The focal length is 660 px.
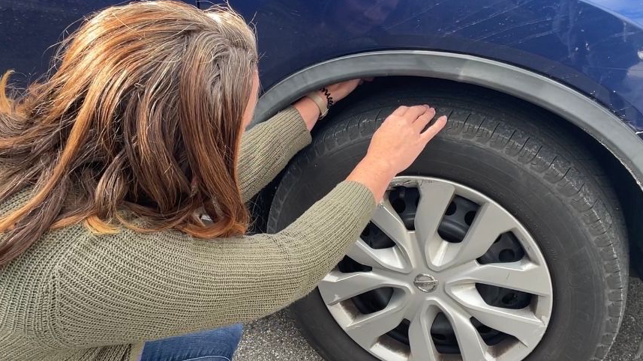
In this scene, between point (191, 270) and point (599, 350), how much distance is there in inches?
44.9

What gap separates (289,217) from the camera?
1.82 metres

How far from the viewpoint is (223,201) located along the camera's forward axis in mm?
1137

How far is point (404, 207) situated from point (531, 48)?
55cm

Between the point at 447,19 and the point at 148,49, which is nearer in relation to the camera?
the point at 148,49

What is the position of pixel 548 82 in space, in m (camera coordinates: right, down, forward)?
(0.49, -0.21, 1.43)

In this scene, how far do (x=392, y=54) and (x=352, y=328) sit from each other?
819 millimetres

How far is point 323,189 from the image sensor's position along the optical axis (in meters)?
1.74

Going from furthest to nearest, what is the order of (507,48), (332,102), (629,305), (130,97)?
1. (629,305)
2. (332,102)
3. (507,48)
4. (130,97)

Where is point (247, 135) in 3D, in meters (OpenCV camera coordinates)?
(-0.19, -0.11, 1.66)

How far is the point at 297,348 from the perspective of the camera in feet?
7.19

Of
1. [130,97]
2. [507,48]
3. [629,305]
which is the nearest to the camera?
[130,97]

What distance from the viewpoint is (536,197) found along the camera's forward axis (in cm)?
155

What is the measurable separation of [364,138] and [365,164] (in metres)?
0.17

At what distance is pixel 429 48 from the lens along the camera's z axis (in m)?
1.48

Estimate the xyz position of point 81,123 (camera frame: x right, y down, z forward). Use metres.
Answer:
(-0.36, -0.09, 0.99)

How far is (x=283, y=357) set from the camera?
2.16 meters

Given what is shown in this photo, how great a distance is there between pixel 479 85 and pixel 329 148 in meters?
0.41

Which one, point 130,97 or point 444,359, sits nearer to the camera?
point 130,97

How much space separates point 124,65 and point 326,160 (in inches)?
30.4

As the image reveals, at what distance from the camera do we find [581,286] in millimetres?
1615

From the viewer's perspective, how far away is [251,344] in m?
2.20

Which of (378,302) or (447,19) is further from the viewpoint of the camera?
(378,302)
